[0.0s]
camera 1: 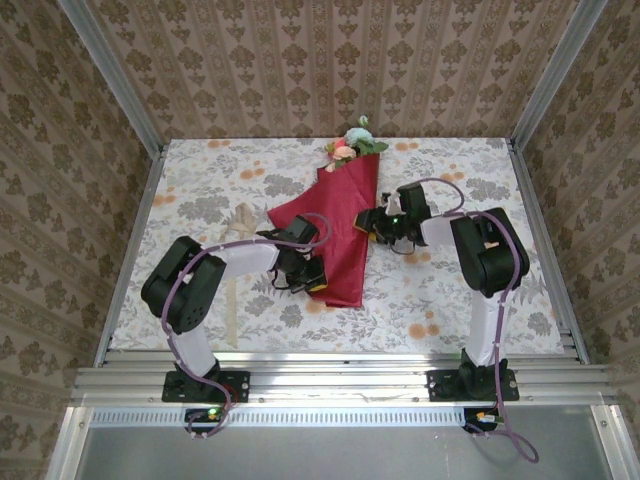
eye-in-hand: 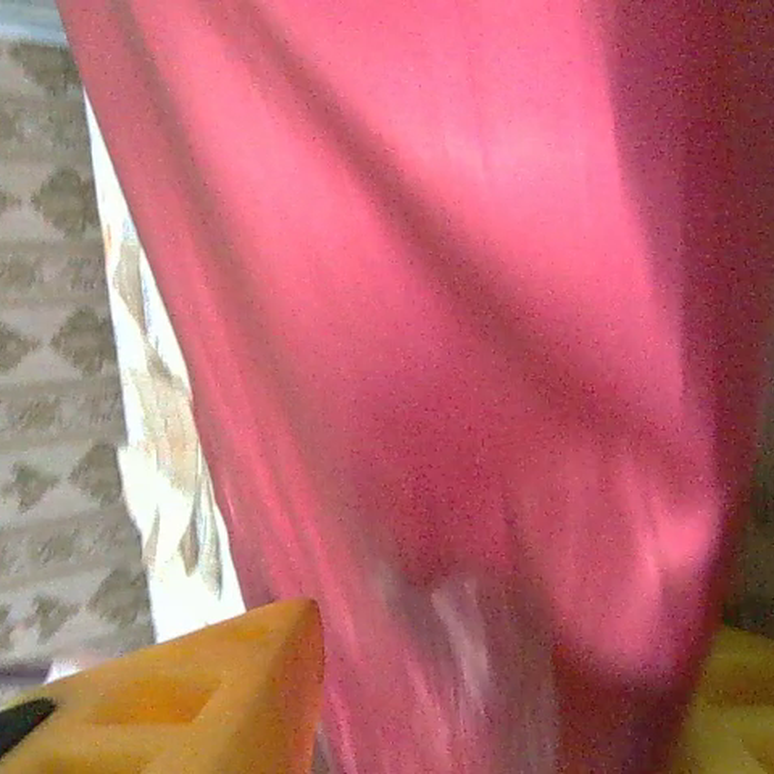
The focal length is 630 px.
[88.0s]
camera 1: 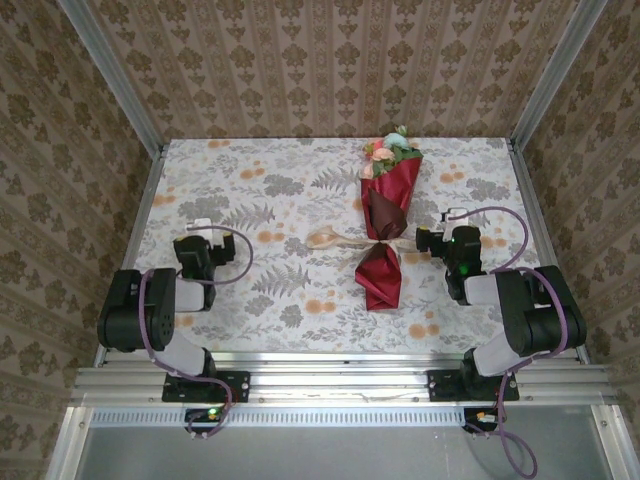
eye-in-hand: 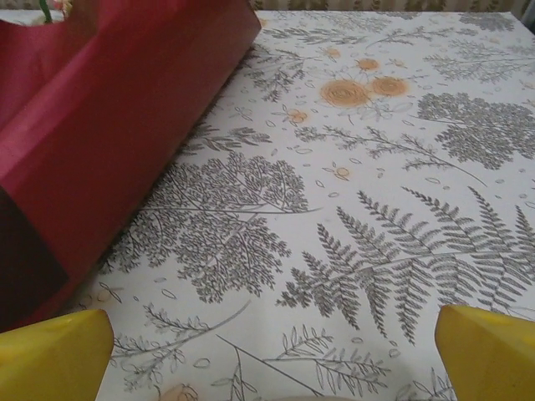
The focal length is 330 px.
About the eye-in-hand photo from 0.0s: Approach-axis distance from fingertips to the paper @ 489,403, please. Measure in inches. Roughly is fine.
1 inch
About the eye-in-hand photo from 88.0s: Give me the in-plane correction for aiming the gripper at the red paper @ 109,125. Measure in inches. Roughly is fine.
3 inches to the left; 2 inches up
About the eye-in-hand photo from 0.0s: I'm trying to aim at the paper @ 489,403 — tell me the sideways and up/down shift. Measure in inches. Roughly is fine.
0 inches to the right; 1 inch up
